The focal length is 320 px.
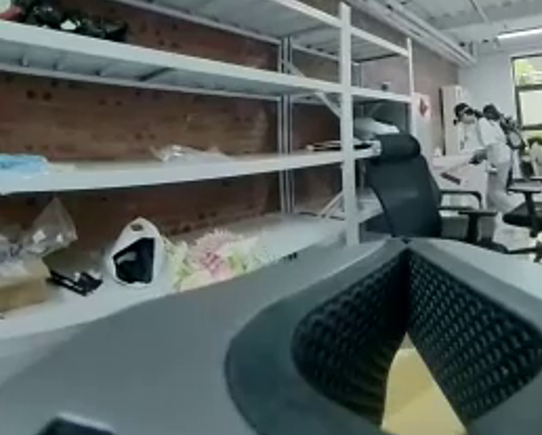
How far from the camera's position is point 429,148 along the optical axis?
315.1cm

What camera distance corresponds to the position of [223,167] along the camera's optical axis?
1.492m

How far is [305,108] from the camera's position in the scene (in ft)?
8.669

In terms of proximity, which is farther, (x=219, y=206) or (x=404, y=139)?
(x=219, y=206)

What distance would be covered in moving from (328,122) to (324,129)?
0.082 m

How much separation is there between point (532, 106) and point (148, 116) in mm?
6153

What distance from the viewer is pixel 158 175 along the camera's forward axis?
4.304ft

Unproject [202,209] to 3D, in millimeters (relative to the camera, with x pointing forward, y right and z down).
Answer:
(2263, -442, -46)

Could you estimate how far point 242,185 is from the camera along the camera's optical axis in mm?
2428

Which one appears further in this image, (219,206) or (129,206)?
(219,206)

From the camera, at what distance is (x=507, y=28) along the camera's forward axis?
360.0 cm

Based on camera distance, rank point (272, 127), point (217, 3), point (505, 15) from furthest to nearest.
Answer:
point (505, 15) → point (272, 127) → point (217, 3)

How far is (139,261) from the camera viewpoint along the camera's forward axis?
1462 millimetres

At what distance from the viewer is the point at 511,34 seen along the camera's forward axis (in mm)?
3579

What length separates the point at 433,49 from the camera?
4309mm

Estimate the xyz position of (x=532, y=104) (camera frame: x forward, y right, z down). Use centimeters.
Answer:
(432.2, 477.1, -182.4)

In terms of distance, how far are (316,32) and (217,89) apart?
0.830 metres

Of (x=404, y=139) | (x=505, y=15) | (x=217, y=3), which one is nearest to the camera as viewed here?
(x=217, y=3)

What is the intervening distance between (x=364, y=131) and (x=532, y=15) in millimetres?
3527

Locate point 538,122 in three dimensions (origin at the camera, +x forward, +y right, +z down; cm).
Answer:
(434.9, 486.8, -143.5)

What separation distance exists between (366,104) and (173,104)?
6.333 feet

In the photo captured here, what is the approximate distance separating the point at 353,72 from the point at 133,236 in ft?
8.407

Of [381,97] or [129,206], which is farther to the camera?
[381,97]
